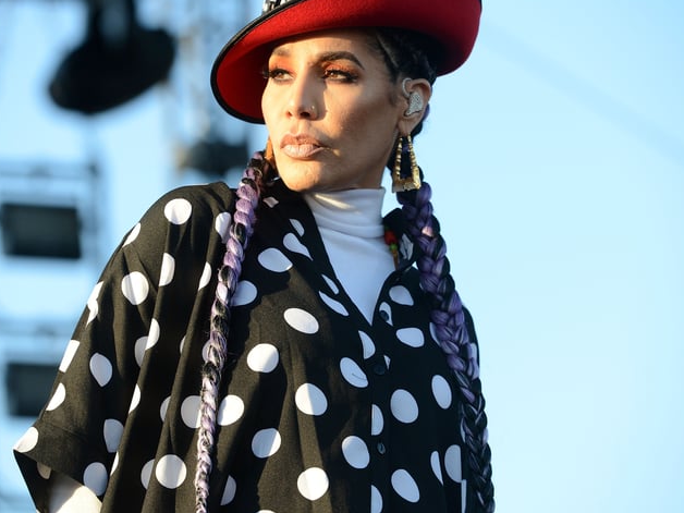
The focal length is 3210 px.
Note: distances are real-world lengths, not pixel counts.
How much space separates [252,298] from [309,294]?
10 centimetres

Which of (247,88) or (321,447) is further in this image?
(247,88)

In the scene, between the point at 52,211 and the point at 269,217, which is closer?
the point at 269,217

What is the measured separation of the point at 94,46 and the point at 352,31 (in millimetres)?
4467

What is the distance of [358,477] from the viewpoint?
4826 mm

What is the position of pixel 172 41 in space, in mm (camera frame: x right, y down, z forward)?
(-531, -673, 10050)

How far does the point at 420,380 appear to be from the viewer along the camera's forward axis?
533cm

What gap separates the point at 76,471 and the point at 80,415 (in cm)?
10

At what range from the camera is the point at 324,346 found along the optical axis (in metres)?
4.98

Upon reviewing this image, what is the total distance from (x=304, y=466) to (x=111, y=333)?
1.31 ft

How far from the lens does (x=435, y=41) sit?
586 cm

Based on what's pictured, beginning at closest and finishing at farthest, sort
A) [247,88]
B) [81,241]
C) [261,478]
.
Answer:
[261,478], [247,88], [81,241]

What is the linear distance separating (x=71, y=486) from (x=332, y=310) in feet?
1.77

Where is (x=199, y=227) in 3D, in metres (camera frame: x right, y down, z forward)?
(-0.23, -0.05, 5.15)

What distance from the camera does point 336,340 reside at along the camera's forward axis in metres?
5.02

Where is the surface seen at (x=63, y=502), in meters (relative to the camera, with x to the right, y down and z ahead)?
(-0.42, 0.37, 4.86)

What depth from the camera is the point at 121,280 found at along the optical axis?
503 centimetres

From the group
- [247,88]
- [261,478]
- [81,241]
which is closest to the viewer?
[261,478]

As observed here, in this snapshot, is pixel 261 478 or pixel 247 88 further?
pixel 247 88

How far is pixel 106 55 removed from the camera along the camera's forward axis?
9893 mm

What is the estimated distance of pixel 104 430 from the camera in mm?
4859

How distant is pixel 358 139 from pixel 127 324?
0.71 meters

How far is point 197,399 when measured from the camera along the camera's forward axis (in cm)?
489
